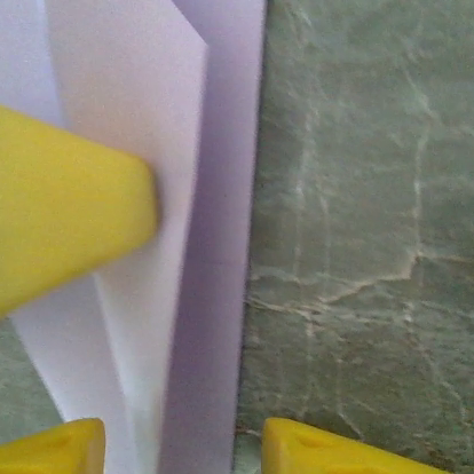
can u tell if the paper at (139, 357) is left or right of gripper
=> That's left.
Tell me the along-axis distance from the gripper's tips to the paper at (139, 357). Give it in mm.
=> It's 25 mm.
